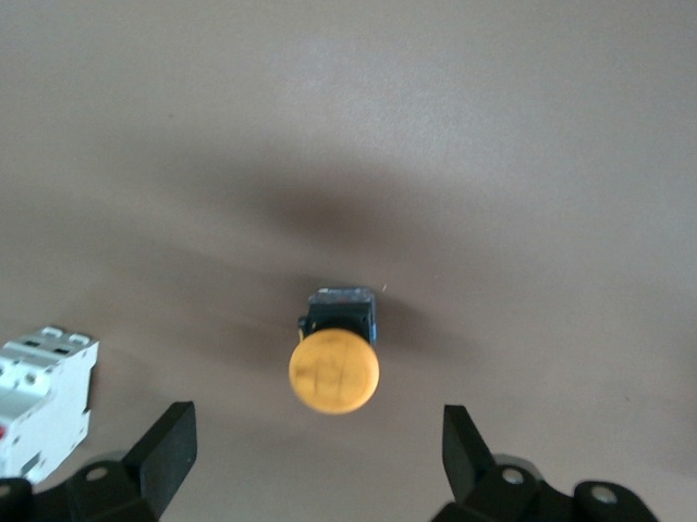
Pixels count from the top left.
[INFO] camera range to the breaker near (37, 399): 8.7 inches
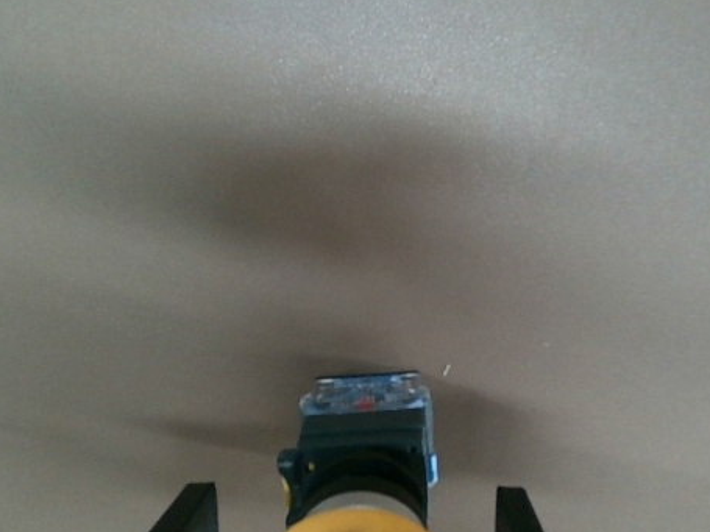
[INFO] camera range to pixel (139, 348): 7.2 inches
